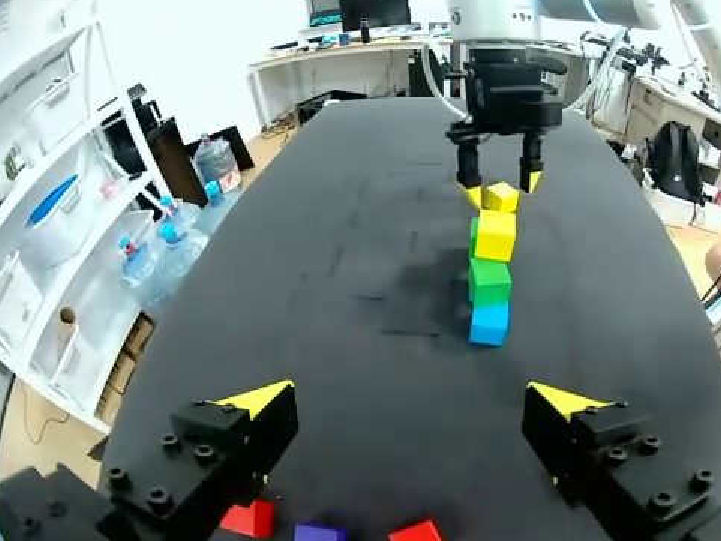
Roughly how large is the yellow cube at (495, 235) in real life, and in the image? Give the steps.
Physical size ≈ 3.7 cm
Opposite edges: (492, 258), (499, 213)
Size in pixels = √((499 − 492)² + (258 − 213)²) = 46 px
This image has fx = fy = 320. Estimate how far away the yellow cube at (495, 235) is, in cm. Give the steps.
Depth = focal length × physical size ÷ size in pixels = 320 × 3.7 ÷ 46 = 25.7 cm
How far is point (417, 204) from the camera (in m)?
0.415
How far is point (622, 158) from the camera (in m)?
1.561
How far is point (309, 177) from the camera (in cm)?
48.5
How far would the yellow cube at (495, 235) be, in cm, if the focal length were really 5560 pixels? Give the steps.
Depth = focal length × physical size ÷ size in pixels = 5560 × 3.7 ÷ 46 = 447.2 cm
